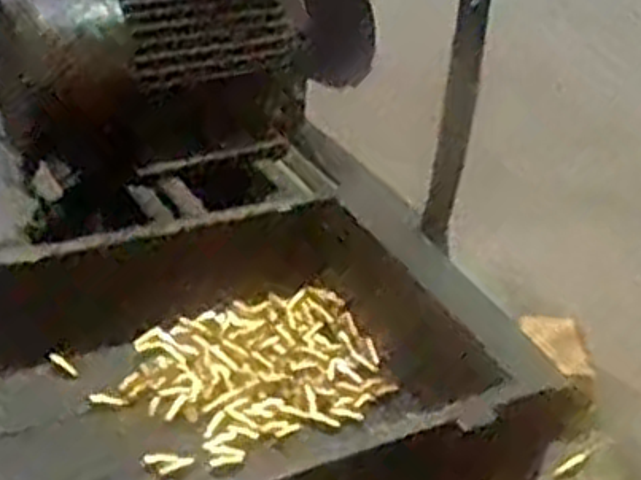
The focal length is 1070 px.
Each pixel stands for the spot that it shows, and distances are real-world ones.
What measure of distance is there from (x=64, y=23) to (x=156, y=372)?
0.994 feet

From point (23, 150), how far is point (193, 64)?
17.8 cm

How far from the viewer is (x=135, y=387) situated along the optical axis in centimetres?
85.7

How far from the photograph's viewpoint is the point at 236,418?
833mm

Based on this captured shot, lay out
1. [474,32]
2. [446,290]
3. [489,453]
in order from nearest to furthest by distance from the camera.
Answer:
[489,453]
[474,32]
[446,290]

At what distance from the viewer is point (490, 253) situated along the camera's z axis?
2.519m

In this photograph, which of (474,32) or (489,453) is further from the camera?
(474,32)

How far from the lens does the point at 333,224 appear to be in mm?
927

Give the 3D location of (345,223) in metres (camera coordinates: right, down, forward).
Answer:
(0.022, -0.014, 0.923)

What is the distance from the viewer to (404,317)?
3.070ft

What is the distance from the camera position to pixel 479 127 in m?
2.659

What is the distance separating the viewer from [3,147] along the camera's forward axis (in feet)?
3.251

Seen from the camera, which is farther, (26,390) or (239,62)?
(239,62)

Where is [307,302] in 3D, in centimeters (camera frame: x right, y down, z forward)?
(-1.1, 5.5, 94.5)

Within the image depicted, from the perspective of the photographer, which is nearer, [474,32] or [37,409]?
[37,409]

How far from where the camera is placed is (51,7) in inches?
36.20

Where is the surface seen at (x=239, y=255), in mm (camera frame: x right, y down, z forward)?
(-70, 13, 946)

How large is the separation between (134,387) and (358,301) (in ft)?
0.680

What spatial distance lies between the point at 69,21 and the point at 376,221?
1.423 feet

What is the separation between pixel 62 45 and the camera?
3.016ft

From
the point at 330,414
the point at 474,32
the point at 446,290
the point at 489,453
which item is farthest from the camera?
the point at 446,290

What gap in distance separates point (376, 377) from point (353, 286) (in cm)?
9.2

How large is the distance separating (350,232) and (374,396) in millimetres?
144
